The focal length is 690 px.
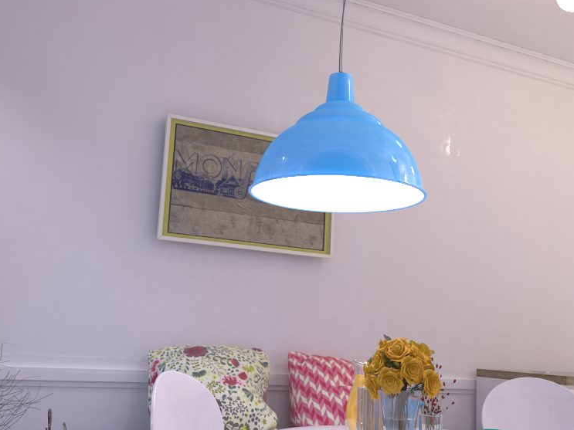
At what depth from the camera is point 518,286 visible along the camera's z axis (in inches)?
171

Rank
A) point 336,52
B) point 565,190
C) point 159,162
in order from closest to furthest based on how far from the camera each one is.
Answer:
point 159,162 → point 336,52 → point 565,190

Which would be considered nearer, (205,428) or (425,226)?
(205,428)

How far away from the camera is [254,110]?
368cm

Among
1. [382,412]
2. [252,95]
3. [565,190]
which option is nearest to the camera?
[382,412]

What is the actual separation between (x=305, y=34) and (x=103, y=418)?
2.31 metres

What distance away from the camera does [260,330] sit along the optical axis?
3.51m

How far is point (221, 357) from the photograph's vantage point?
3.10 meters

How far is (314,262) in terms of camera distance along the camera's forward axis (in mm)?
3709

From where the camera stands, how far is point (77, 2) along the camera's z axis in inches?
131

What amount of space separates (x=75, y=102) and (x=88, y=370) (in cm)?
126

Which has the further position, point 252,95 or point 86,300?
point 252,95

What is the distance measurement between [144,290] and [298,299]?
0.84 metres

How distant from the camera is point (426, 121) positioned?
4202 mm

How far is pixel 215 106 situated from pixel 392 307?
150 centimetres

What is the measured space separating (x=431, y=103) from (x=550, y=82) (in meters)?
1.07

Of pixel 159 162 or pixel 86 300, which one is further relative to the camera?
pixel 159 162

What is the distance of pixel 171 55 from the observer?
350 centimetres

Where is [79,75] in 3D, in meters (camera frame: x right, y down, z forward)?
(-1.00, -0.67, 3.28)

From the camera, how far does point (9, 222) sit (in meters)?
3.04

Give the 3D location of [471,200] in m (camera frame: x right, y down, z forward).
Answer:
(1.15, -0.09, 4.28)

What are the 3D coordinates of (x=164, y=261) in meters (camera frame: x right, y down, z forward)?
(-0.60, 0.23, 3.33)

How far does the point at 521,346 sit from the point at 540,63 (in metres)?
1.91
